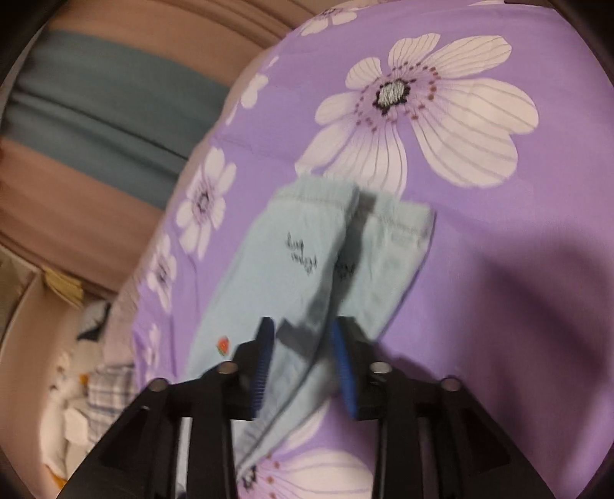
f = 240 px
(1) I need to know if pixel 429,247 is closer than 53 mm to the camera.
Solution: No.
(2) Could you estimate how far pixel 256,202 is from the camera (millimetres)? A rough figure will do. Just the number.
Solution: 282
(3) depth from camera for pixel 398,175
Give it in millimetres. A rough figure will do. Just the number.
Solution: 129
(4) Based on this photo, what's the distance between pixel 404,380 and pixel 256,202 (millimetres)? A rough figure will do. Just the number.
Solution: 261
